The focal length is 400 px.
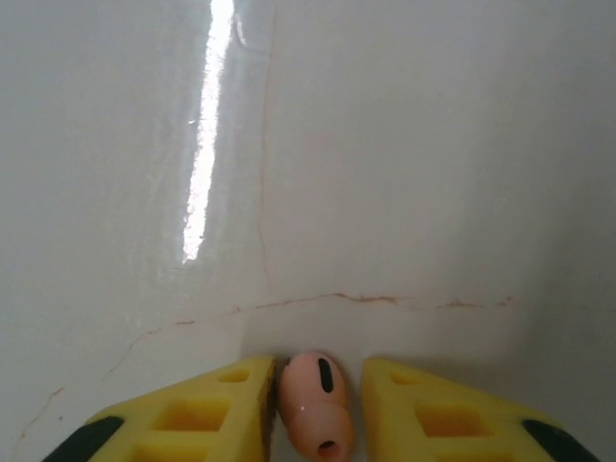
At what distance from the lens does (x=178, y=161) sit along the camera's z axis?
8.9 cm

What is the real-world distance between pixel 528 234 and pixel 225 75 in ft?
0.230

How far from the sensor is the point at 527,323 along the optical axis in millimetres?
85

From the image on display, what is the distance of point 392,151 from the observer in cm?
8.2

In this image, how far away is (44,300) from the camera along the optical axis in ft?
0.333

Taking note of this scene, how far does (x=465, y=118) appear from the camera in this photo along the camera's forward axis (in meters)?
0.078

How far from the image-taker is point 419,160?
0.081 m

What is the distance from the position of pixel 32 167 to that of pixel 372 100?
8.0 cm

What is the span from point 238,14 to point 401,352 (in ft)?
0.261

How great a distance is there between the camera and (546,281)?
8.2 cm

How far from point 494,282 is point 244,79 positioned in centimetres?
6.7

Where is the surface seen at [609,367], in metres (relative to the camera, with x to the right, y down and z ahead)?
(0.064, 0.029, 0.084)

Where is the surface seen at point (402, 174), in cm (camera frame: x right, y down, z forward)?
(1.9, -1.2, 8.2)

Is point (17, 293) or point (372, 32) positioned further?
point (17, 293)

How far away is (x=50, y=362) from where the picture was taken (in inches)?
4.15

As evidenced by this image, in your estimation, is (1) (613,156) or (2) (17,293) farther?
(2) (17,293)

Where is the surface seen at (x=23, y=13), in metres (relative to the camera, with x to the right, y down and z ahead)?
(-0.062, -0.047, 0.088)

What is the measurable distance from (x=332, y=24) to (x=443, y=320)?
0.215 feet

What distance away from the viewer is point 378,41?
0.255 feet

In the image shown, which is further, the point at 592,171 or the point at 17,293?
the point at 17,293
